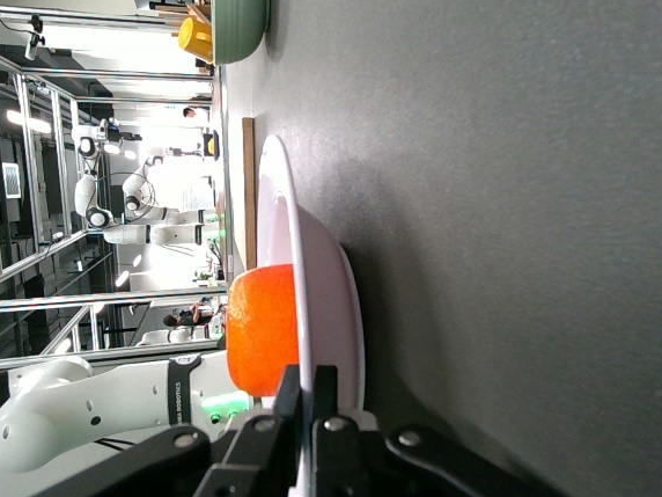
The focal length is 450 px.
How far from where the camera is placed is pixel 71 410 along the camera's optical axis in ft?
2.216

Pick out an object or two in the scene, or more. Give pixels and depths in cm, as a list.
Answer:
- orange [262,329]: 20.3 cm
- plate [303,239]: 17.6 cm

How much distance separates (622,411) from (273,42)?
43.9cm

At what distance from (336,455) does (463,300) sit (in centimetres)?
5.5

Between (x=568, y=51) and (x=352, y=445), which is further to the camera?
(x=352, y=445)

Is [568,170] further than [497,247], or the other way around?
[497,247]

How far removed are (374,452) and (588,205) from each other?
0.078 meters

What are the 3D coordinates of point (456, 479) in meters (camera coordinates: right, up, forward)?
(0.027, -0.050, 0.097)

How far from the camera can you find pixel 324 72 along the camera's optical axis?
25.7cm

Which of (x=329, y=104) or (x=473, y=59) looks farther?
(x=329, y=104)

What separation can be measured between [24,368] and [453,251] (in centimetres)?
87.5

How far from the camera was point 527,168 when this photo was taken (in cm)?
10.0

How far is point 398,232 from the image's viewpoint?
0.168 metres

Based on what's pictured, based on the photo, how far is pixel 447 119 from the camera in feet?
0.431

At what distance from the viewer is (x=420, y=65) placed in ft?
0.478

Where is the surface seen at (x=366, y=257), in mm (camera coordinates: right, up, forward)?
(16, -4, 205)

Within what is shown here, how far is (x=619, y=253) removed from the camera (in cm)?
7.8

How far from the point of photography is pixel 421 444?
0.109m
